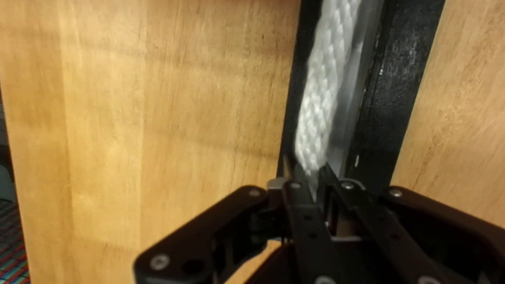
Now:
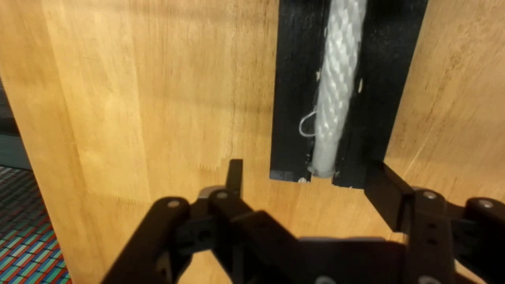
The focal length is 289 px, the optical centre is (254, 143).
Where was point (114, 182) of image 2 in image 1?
[104, 227]
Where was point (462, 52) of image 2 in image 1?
[442, 133]
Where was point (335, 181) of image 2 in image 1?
hidden
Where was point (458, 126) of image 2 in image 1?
[440, 196]
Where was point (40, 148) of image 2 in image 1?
[31, 188]
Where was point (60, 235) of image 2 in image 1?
[36, 278]
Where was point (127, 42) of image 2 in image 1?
[138, 96]
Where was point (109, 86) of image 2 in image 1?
[115, 134]
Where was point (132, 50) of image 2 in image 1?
[143, 104]
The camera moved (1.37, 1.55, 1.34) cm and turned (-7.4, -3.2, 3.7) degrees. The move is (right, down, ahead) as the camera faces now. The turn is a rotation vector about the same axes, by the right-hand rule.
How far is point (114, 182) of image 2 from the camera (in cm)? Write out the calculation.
Match in image 1: (104, 227)
Lens distortion: small
With the camera's turn undone = (104, 227) rotated by (7.4, 3.2, -3.7) degrees = (132, 195)
Disparity in x = 132 − 114 = 18 px
Pixels from centre = 132 − 254 = -122 px
Depth = (focal length × move right − pixels from centre × move ahead) ÷ disparity = (289 × 1.37 − (-122) × 1.34) ÷ 18 = (395.93 − (-163.48)) ÷ 18 = 559.41 ÷ 18 = 31.1 cm
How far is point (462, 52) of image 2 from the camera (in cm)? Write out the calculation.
Match in image 1: (442, 133)
Lens distortion: small
With the camera's turn undone = (442, 133) rotated by (7.4, 3.2, -3.7) degrees = (467, 81)
Disparity in y = 81 − 52 = 29 px
Pixels from centre = 81 − 143 = -62 px
Depth = (focal length × move down − pixels from centre × move ahead) ÷ disparity = (289 × 1.55 − (-62) × 1.34) ÷ 29 = (447.95 − (-83.08)) ÷ 29 = 531.03 ÷ 29 = 18.3 cm
